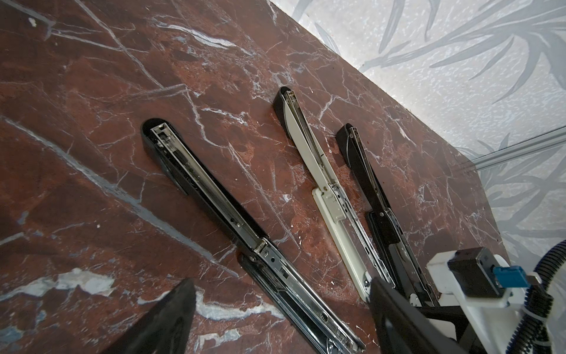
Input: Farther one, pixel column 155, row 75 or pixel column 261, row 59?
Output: pixel column 261, row 59
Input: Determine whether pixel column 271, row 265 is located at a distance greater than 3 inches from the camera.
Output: yes
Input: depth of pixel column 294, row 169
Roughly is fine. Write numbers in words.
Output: eleven inches
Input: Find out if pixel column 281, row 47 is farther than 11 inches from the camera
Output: yes
